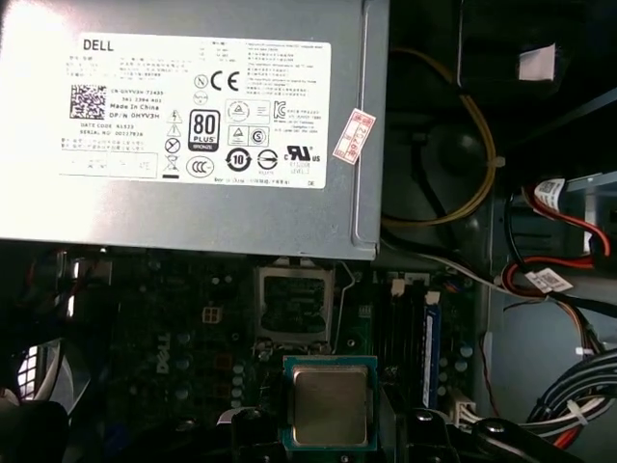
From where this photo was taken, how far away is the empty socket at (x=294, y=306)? ~0.247 m
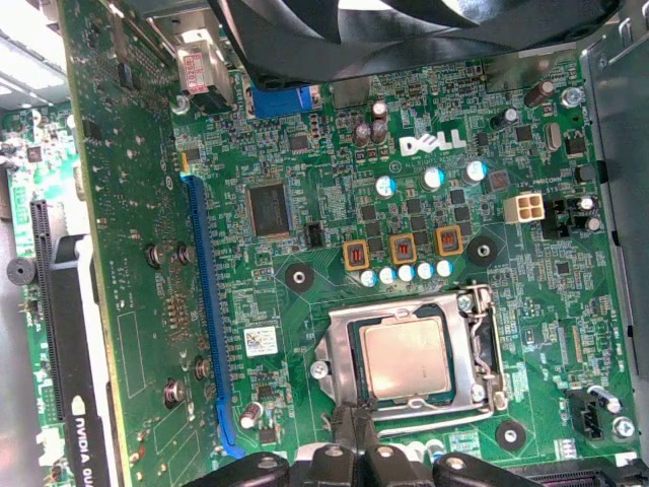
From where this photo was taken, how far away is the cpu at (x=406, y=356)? ~0.156 m
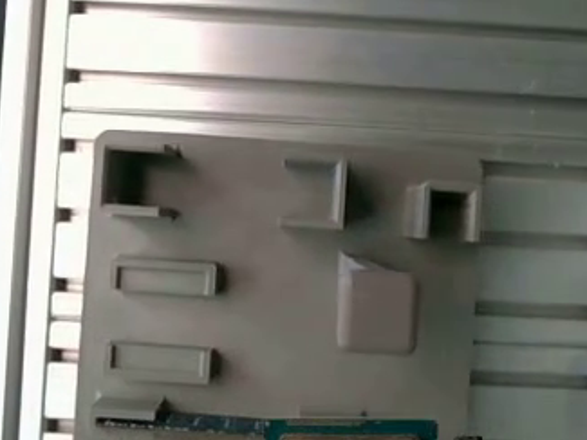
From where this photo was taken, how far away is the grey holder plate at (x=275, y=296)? ~0.402 m
